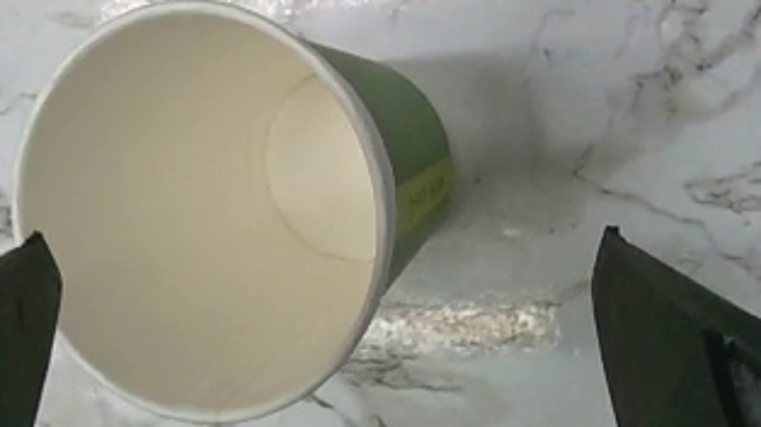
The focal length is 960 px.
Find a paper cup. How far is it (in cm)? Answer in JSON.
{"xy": [233, 183], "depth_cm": 28.9}
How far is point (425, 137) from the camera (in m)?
0.261
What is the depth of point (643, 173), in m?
0.273
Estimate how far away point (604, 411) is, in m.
0.283
